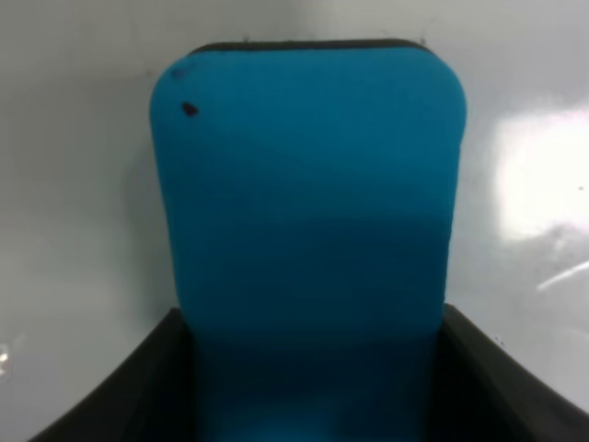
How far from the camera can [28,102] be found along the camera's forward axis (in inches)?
5.89

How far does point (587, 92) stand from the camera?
145 millimetres

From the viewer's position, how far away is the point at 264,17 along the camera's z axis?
140 millimetres

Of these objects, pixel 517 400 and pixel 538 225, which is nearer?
pixel 517 400

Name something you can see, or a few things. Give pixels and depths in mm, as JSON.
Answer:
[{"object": "eraser", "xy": [308, 222], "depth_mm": 106}]

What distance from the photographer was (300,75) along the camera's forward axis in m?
0.097

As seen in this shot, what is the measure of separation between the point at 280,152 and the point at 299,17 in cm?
5.5

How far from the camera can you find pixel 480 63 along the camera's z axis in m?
0.143

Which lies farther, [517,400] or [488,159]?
[488,159]

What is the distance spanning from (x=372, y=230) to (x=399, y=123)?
0.021 m

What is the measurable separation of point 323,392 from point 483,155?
0.077 meters

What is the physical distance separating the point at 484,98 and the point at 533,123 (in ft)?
0.049

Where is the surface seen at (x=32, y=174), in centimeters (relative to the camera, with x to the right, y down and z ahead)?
(-7.3, -1.4, 15.7)

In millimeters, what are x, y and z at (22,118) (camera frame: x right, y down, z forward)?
(-73, -29, 151)

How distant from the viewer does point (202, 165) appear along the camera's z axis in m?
0.102

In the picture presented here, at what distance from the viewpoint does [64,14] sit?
14.2 centimetres

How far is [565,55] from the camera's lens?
14.2 centimetres

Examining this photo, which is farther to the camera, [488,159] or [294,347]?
[488,159]
